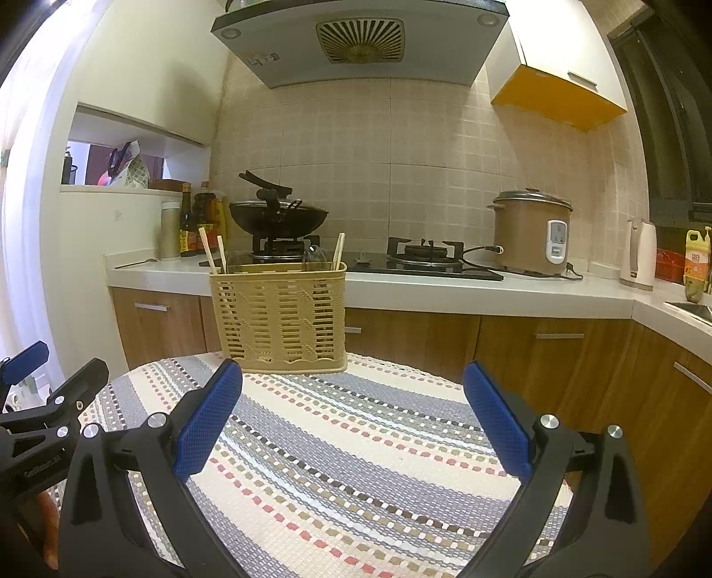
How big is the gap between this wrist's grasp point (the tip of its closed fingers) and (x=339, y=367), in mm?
261

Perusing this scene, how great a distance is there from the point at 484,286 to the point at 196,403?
19.35 inches

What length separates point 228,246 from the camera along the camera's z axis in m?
1.12

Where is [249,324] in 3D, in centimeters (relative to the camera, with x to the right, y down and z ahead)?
(-14.2, 4.8, 34.8)

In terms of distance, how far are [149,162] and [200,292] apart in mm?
1148

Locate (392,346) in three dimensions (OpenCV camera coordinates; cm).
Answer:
(7.3, 11.0, 51.9)

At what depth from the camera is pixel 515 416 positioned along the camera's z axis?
68mm

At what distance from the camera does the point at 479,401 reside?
0.299ft

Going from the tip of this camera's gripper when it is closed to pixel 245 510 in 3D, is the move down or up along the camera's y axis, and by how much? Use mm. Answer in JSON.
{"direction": "down", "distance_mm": 138}

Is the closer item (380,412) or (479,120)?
(380,412)

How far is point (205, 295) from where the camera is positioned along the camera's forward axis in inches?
20.83

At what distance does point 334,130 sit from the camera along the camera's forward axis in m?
0.98

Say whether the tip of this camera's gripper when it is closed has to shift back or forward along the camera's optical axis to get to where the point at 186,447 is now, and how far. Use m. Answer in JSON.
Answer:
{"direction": "back", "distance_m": 0.073}

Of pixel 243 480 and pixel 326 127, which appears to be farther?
pixel 326 127

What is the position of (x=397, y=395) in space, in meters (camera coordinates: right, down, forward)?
(0.052, 0.132, 0.316)

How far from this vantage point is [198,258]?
0.78m

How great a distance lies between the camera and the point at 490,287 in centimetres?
45.9

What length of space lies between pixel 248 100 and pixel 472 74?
0.99m

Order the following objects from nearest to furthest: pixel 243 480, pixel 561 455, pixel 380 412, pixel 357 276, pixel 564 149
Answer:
pixel 561 455, pixel 243 480, pixel 380 412, pixel 357 276, pixel 564 149

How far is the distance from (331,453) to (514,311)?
0.41 m

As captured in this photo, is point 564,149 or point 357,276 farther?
point 564,149

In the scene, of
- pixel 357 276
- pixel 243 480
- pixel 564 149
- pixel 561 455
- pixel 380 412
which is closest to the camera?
pixel 561 455

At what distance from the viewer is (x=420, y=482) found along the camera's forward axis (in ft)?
0.61

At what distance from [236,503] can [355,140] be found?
1132 mm

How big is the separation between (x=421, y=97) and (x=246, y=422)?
47.48 inches

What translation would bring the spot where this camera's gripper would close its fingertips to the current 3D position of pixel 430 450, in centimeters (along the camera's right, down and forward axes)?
(7.1, 11.9, 9.4)

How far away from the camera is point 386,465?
0.21m
